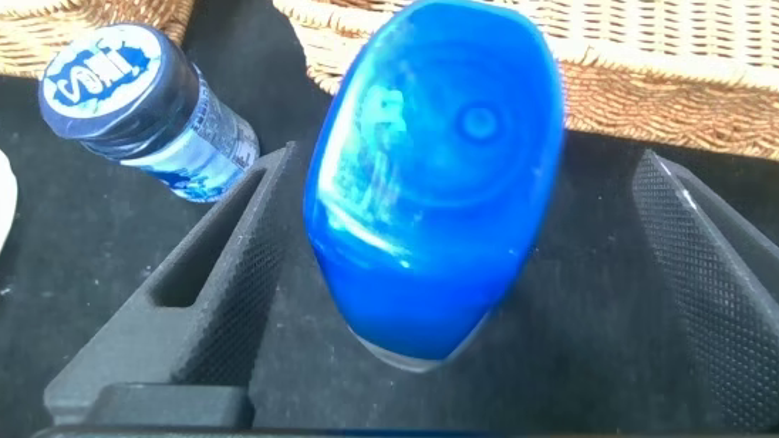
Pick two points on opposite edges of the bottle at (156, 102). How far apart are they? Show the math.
Real span ~ 4.5 cm
Edges: (126, 164), (181, 52)
Span in the image = sqrt((181 - 126)**2 + (164 - 52)**2) = 125 px
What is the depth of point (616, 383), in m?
0.197
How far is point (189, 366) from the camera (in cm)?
7.0
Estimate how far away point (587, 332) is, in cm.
20.5
